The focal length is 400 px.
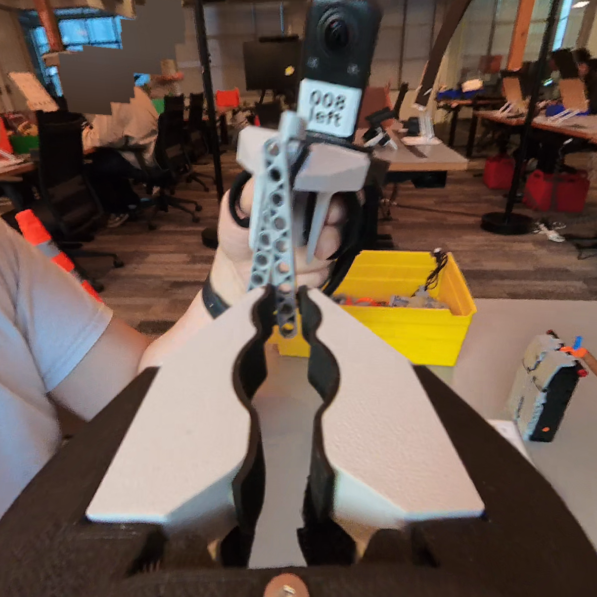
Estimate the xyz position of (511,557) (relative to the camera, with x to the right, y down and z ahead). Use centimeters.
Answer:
(3.1, 3.8, 5.6)

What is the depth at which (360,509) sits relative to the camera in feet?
0.217

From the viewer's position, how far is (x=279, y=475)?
427 mm

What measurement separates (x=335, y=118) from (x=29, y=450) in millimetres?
395

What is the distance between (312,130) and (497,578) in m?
0.283

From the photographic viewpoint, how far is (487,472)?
69 mm

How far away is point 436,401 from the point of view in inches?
3.32

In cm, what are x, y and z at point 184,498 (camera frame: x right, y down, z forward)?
(-1.9, 3.4, 6.4)

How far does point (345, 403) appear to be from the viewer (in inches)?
3.29

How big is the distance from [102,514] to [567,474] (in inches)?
19.86

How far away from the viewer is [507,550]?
0.187 feet

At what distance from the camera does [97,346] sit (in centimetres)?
41.2

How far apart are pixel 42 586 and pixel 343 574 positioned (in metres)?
0.041

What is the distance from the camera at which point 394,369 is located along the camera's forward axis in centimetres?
9.3

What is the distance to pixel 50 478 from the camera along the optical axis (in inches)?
2.63

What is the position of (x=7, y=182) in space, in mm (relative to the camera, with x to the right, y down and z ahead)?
(-1507, -582, 2082)
